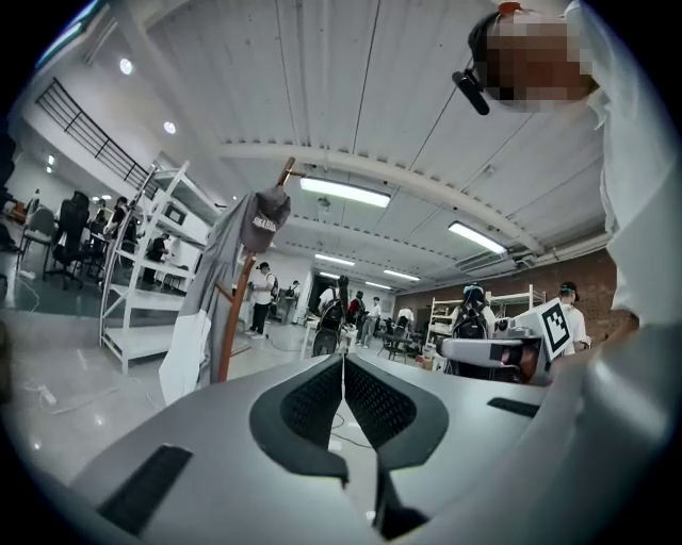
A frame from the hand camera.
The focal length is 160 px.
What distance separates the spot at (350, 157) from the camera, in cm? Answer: 172.7 cm
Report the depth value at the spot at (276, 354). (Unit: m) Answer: 2.608 m
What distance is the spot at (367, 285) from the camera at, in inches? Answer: 205.8 in
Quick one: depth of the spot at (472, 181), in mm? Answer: 1544 mm
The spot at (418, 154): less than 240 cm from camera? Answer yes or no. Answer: Yes
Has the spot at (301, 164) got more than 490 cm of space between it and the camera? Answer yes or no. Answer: No
